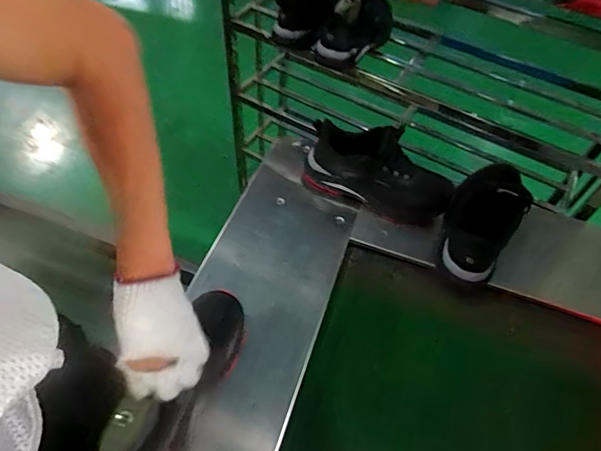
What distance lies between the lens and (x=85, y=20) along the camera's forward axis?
317 mm

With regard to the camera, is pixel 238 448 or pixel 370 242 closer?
pixel 238 448

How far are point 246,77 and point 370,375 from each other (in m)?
0.963

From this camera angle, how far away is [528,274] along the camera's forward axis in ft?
2.803

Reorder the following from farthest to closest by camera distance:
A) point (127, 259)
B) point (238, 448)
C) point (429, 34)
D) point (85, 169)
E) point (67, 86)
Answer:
point (85, 169), point (429, 34), point (238, 448), point (127, 259), point (67, 86)

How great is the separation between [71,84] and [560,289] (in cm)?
89.4

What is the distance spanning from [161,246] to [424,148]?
0.898m

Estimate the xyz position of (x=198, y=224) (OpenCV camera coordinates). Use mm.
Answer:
(-395, -6, 1595)

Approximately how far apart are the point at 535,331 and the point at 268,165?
61.7 centimetres

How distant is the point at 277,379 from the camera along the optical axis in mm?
642

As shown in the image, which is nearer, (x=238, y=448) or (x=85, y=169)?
(x=238, y=448)

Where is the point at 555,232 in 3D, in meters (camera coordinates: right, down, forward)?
(0.511, 0.014, 0.822)

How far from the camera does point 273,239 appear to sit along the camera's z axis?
2.633ft

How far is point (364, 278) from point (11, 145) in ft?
5.268

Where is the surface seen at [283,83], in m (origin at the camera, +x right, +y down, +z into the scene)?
(-0.053, -0.452, 1.310)

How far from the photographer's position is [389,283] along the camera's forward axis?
0.774m

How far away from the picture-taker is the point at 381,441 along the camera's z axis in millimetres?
643

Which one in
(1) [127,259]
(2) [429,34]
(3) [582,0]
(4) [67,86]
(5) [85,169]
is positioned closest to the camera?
(4) [67,86]

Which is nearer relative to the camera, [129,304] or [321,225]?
[129,304]

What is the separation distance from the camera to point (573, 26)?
2.297 feet

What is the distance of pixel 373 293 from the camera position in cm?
76.0

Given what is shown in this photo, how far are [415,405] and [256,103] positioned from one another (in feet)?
2.929

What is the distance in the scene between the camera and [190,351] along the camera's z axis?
45.3cm
